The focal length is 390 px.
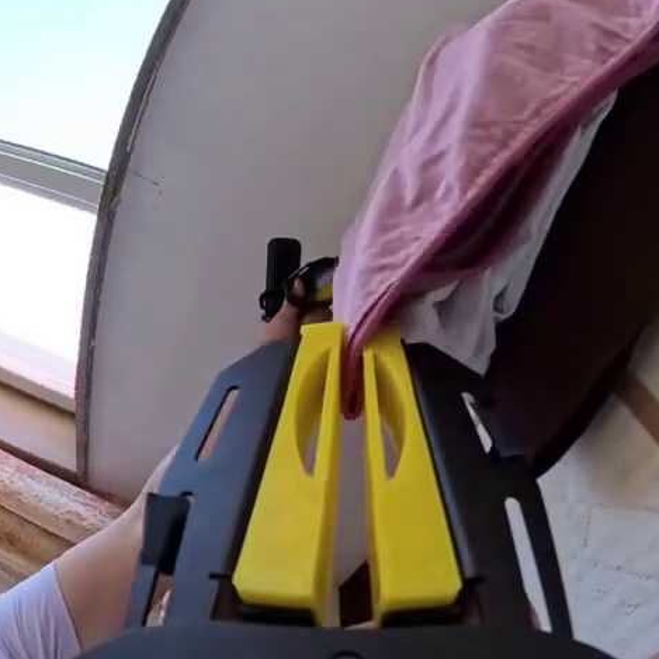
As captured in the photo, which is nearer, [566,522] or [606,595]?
[606,595]

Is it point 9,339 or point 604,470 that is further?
point 9,339

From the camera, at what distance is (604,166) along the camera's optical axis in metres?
0.15

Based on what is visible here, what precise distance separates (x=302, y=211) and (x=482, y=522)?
23.96 inches

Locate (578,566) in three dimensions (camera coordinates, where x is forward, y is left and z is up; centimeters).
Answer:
(13.2, -11.2, -10.4)

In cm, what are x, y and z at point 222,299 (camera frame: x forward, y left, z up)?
(69.5, 19.2, 5.5)

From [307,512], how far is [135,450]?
956 mm

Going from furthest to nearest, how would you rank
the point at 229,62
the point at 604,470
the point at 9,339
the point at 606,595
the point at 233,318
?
the point at 9,339 → the point at 233,318 → the point at 229,62 → the point at 604,470 → the point at 606,595

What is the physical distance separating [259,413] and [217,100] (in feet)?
2.07

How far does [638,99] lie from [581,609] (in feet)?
0.79

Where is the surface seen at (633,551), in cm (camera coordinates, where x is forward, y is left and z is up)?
(10.8, -11.9, -8.4)

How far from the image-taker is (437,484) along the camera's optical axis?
0.07 metres

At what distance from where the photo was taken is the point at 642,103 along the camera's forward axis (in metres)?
0.13

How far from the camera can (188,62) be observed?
0.54 m

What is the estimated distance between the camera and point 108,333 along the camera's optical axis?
0.74m

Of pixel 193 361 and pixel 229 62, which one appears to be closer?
pixel 229 62

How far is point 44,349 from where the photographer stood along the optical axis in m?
1.03

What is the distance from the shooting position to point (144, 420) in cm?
82.2

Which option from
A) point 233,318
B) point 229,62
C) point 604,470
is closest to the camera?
point 604,470

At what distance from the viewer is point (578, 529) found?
0.458 feet

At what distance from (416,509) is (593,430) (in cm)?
13.5

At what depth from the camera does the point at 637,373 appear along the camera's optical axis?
0.449 ft

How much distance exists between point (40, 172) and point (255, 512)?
41.80 inches
